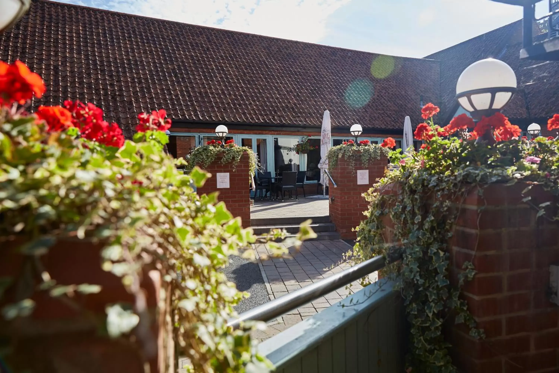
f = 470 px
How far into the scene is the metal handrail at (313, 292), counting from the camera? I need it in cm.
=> 310.9 cm
